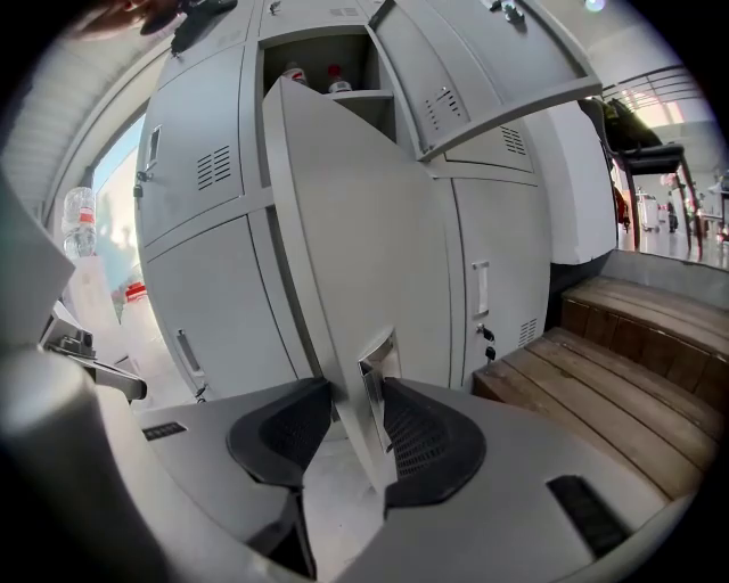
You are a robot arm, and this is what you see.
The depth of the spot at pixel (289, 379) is 28 cm.
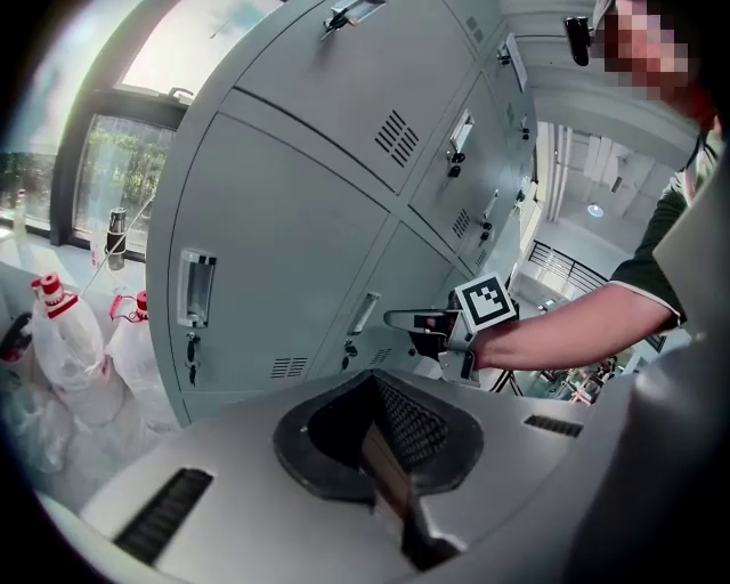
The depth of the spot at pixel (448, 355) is 23 cm.
